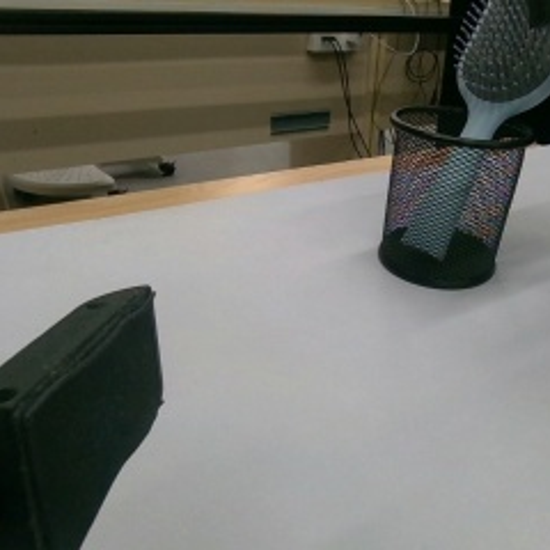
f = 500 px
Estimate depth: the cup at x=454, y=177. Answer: 29.0 cm
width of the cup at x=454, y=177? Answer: 7.6 cm
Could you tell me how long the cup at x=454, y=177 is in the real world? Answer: 12.0 cm
